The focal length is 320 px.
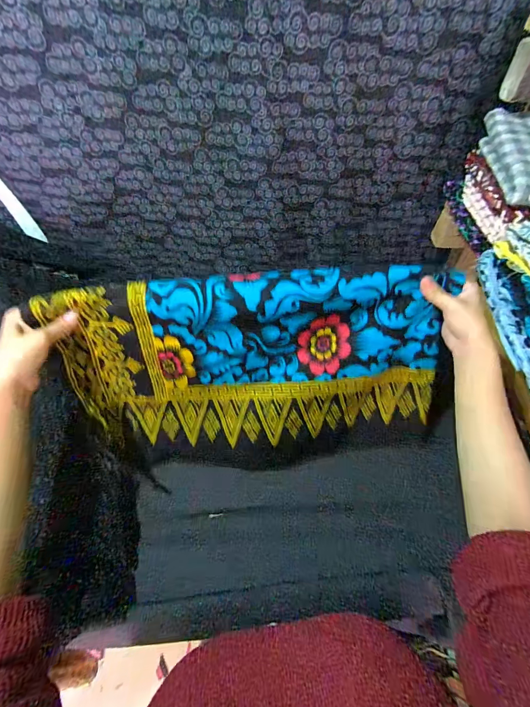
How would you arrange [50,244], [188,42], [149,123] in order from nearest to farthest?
[188,42], [149,123], [50,244]

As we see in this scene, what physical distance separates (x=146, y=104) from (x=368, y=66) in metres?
0.339

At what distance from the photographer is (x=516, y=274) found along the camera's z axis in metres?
0.350

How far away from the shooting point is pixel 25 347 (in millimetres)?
344

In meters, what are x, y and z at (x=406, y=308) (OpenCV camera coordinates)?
(0.188, -0.061, 0.420)

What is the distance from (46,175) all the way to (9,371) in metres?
0.431

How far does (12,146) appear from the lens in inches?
20.72

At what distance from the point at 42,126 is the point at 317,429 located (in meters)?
0.647

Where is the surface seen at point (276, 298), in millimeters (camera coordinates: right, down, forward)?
(14, -68, 390)

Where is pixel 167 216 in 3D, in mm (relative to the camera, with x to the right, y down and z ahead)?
(-200, -280, 645)

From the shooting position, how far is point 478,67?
45.2 centimetres

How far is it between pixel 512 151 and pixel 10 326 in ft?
2.038

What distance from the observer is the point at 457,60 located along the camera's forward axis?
44.8cm

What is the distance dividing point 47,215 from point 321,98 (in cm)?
56.6

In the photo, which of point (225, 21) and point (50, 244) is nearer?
point (225, 21)

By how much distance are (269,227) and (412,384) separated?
41.1 centimetres

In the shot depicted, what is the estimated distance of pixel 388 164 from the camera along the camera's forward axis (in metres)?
0.563

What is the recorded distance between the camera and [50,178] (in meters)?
0.572

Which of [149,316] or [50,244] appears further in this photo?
[50,244]

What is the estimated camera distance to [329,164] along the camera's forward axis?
1.831 ft

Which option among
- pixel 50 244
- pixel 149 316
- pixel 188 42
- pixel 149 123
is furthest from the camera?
pixel 50 244

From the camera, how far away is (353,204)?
0.620 metres

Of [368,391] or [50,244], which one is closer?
[368,391]
